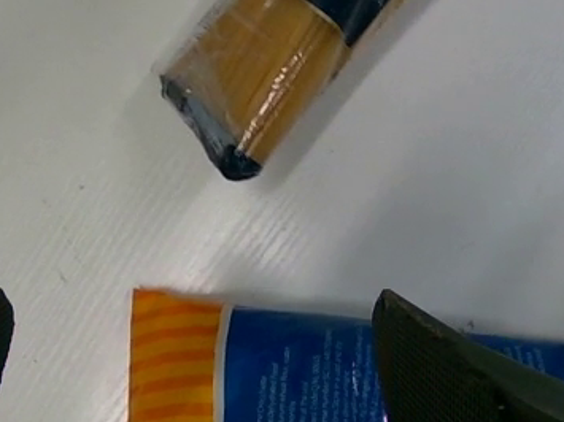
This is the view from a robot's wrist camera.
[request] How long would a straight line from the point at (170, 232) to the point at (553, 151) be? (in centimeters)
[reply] 19.5 cm
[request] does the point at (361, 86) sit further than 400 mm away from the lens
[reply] no
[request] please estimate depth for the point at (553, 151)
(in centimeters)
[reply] It's about 32.1 cm away.
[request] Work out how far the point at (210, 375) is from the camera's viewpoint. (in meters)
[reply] Maybe 0.275 m.
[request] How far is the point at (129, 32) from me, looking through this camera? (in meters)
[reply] Maybe 0.335 m.
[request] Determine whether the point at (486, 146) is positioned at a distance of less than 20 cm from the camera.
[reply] no
